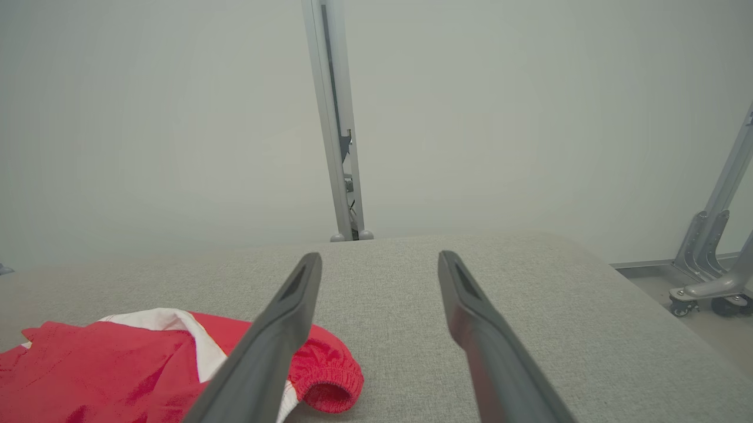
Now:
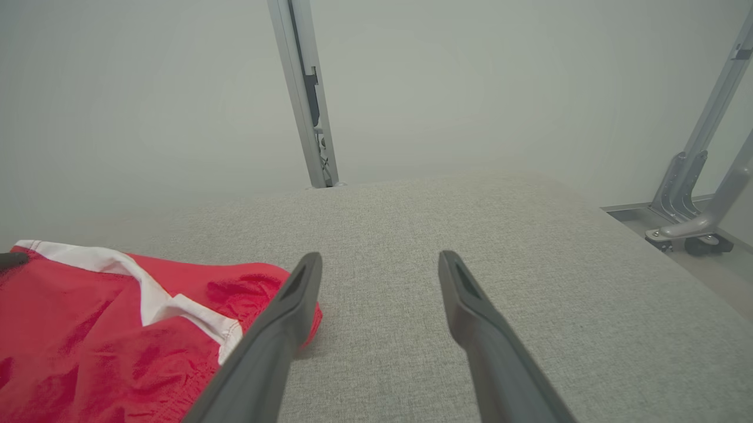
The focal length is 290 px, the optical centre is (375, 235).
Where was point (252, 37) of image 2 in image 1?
[296, 103]
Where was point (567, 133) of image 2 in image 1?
[586, 192]
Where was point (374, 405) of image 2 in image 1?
out of view
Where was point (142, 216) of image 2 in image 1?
[189, 262]
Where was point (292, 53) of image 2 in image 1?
[329, 117]
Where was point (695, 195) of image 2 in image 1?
[720, 253]
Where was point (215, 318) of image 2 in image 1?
hidden
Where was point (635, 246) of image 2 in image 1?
[656, 319]
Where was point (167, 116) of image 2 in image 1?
[214, 167]
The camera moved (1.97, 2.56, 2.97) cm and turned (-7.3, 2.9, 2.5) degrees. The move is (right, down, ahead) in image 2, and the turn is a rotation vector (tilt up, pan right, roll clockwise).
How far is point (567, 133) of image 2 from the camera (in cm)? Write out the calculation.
In image 1: (586, 192)
Lens distortion: small
Without the rotation = (586, 192) rotated by (7.3, -2.9, -2.5) degrees = (567, 147)
Disparity in y = 147 - 133 = 14 px
Pixels from centre = 147 - 235 = -88 px
Depth = (focal length * move down - pixels from centre * move ahead) / disparity = (290 * 2.56 - (-88) * 2.97) / 14 = (742.4 - (-261.36)) / 14 = 1003.76 / 14 = 71.7 cm
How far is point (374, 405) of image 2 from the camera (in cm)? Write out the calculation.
In image 1: out of view, so can't triangulate
Depth by eye ≈ 17.0 cm
